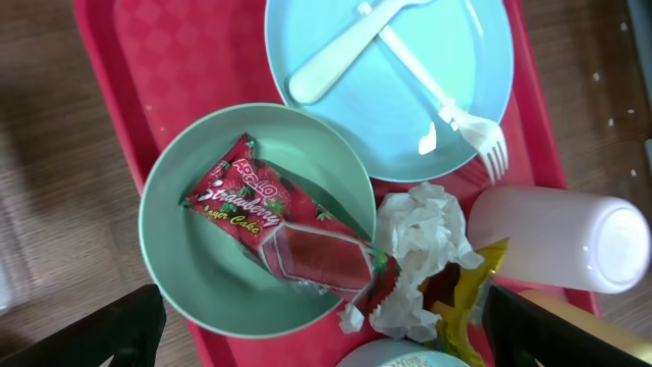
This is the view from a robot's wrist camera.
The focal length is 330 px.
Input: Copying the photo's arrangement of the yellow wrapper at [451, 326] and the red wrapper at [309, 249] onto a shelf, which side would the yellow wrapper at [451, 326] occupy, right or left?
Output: Right
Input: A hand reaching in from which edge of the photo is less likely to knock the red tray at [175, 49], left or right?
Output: Right
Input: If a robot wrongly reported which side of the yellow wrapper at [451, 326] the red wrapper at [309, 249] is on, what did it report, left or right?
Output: Right
